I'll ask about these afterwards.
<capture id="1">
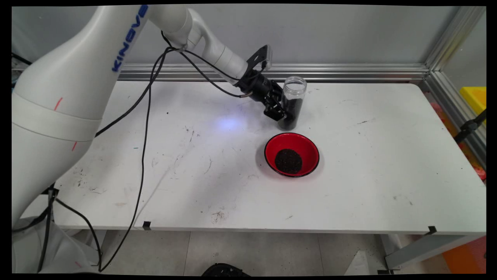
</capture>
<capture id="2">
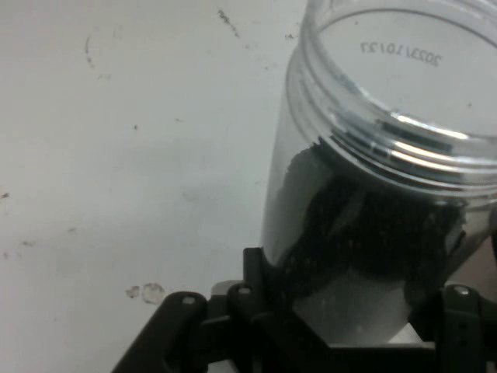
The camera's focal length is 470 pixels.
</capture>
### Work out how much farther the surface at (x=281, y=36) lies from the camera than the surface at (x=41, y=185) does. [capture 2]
8.5 cm

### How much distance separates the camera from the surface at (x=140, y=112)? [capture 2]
33.4 cm

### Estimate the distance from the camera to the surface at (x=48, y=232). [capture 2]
27.9 cm

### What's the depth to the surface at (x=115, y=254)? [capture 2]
27.2 cm

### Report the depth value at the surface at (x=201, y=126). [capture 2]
32.7 cm

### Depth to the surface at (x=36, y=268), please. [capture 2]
26.6 cm

